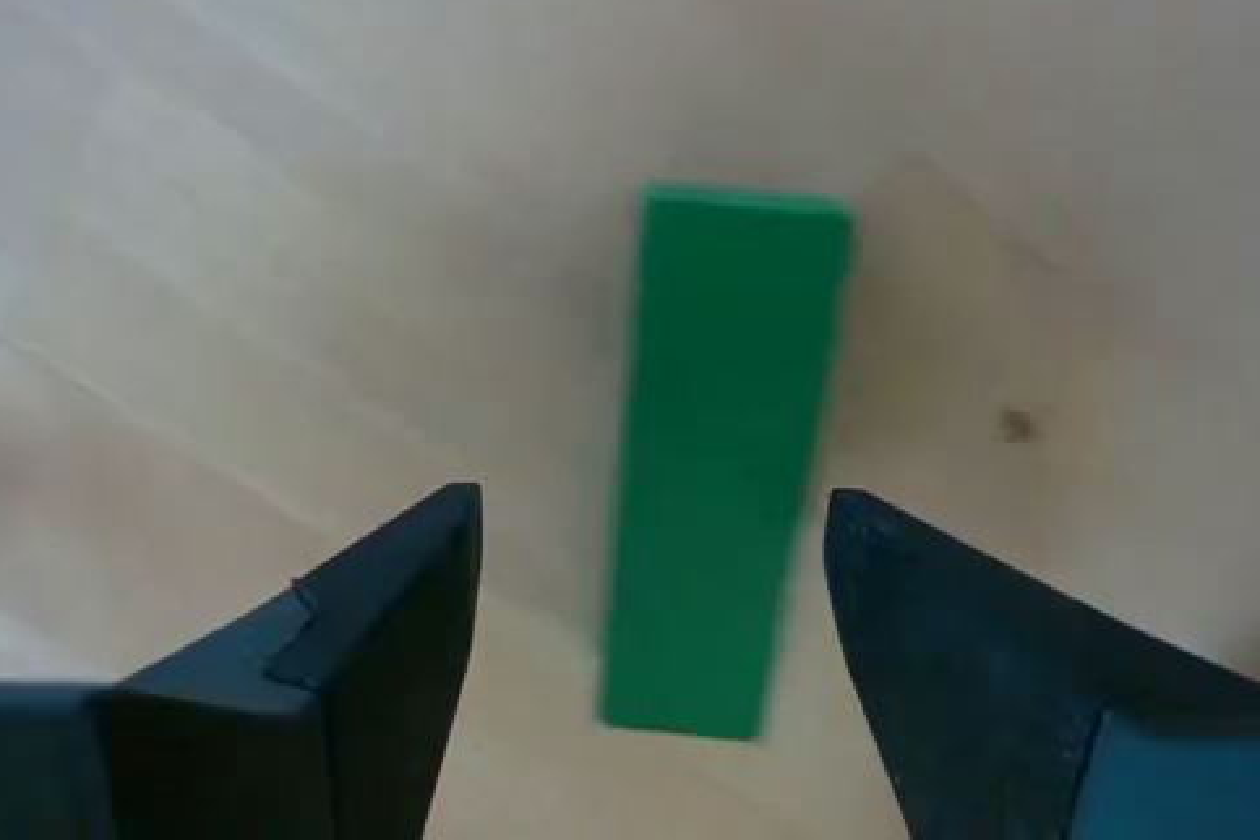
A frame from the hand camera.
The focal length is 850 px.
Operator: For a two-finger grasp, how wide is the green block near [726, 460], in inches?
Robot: Roughly 1.1 inches.
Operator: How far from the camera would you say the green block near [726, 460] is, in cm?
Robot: Roughly 12.7 centimetres.
